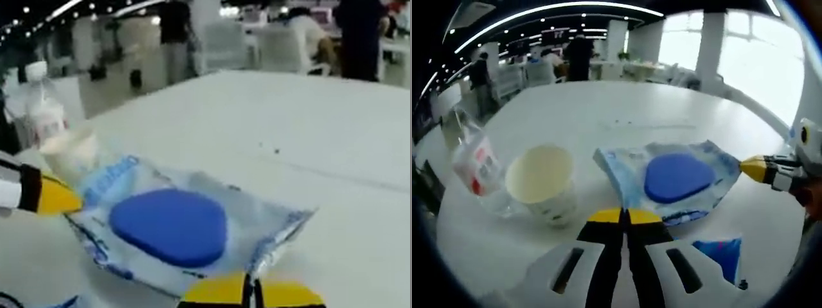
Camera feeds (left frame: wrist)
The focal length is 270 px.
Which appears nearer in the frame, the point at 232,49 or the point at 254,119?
the point at 254,119

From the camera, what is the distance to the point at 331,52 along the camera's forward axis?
2.13m

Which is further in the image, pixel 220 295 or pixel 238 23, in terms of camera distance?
pixel 238 23

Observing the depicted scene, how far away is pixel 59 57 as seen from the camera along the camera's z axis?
13.820 ft

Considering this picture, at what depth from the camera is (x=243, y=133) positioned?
1.449ft

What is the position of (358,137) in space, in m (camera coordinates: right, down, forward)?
(0.237, -0.027, 0.375)

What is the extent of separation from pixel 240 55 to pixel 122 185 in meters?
2.69

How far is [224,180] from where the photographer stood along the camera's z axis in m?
0.32

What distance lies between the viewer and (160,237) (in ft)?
0.59

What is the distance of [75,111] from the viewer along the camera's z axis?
6.173 feet

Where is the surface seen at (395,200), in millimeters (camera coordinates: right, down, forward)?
(197, 49, 230)

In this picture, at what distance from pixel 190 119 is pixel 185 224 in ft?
1.22

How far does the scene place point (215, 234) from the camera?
173 millimetres

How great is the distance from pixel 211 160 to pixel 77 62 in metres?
4.98

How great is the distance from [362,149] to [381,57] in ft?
7.72

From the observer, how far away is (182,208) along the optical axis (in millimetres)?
203

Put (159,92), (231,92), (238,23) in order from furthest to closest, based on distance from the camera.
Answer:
(238,23) → (159,92) → (231,92)

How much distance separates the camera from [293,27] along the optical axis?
6.446 ft

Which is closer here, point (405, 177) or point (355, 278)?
point (355, 278)

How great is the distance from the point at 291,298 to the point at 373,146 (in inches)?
13.52

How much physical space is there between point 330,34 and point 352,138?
264.0 cm

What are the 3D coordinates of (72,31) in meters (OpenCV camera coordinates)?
(-2.510, -2.192, 4.178)

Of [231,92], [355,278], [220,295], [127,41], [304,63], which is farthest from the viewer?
[127,41]
